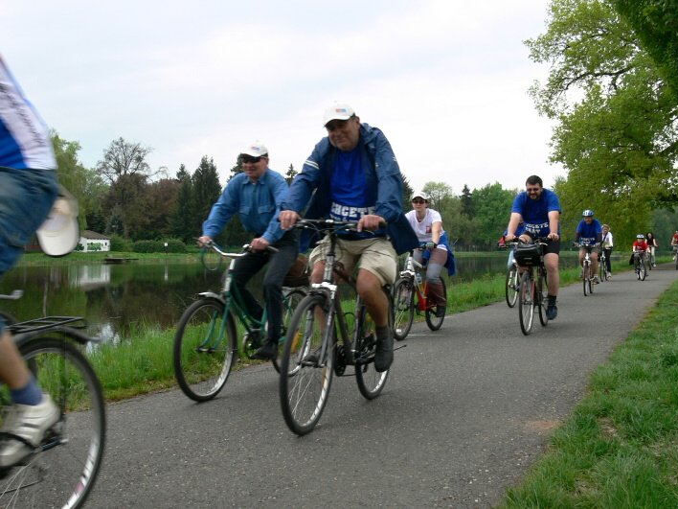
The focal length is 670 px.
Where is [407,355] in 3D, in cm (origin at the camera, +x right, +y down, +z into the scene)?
(70, 104, 688)

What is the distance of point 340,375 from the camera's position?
14.6 feet

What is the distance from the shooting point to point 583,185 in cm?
3320

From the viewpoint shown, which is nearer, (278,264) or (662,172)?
(278,264)

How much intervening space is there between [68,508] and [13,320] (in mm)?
786

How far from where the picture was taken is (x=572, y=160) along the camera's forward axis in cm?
3306

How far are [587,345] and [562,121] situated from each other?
29152 mm

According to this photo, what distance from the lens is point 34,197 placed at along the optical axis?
2438 millimetres

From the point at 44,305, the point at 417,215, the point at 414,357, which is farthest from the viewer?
the point at 44,305

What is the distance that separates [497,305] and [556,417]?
8.39 m

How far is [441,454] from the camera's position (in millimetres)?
3566

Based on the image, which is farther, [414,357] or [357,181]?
[414,357]

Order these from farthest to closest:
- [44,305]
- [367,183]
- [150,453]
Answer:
1. [44,305]
2. [367,183]
3. [150,453]

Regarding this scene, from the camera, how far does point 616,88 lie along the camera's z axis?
108 feet

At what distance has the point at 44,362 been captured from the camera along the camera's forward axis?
106 inches

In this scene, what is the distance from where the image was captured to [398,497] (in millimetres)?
2977

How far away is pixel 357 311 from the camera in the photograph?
459 centimetres

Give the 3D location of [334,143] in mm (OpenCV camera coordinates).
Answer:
(-30, -750, 4497)

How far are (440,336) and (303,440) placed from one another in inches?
187

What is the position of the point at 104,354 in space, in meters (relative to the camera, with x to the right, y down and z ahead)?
(-2.54, 1.08, 7.16)

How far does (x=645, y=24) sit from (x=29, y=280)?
26508mm

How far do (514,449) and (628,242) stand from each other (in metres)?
36.1

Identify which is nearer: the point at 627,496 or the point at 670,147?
the point at 627,496
